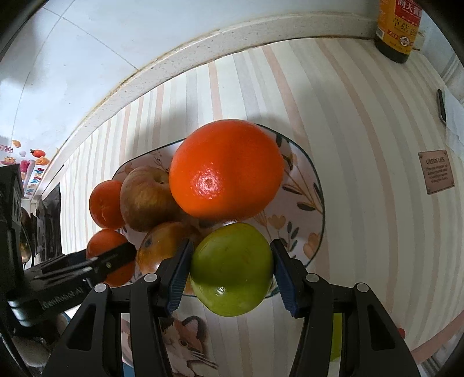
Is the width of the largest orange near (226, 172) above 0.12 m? Nope.
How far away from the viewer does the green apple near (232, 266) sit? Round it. 0.08 m.
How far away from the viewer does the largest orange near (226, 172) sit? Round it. 0.10 m.
